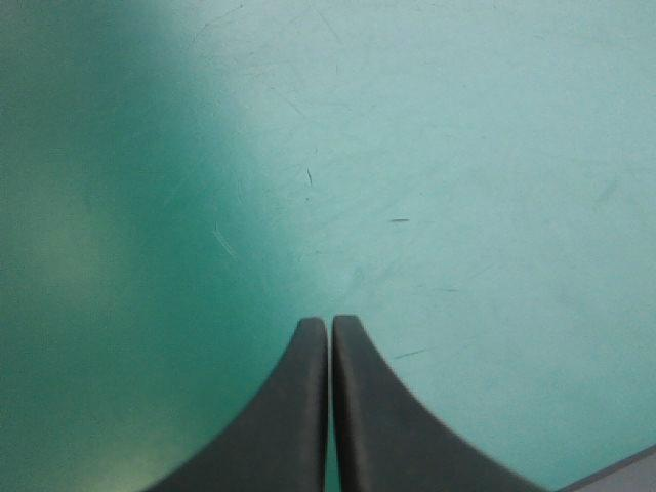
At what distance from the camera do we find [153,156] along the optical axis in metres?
0.26

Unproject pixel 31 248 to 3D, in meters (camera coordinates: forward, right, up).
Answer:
(0.249, -0.142, -0.014)

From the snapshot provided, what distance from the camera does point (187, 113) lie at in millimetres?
272

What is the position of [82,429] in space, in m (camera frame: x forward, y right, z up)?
(0.215, -0.102, -0.088)

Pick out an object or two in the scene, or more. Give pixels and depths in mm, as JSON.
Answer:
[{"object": "bare teal-green cover", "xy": [410, 155], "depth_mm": 252}]

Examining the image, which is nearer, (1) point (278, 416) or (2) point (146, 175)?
(1) point (278, 416)

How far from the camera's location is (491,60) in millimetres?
269

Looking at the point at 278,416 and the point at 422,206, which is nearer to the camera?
the point at 278,416

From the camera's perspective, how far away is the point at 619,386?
8.06 inches

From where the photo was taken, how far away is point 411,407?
3.10 inches

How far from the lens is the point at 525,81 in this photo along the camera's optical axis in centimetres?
26.2

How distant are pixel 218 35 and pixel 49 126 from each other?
0.10m

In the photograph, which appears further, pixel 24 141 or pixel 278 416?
pixel 24 141

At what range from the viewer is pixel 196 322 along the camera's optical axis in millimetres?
229

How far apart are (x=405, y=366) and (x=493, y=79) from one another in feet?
0.50

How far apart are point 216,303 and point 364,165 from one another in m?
0.10

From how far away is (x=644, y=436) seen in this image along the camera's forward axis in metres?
0.20

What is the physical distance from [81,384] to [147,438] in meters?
0.04
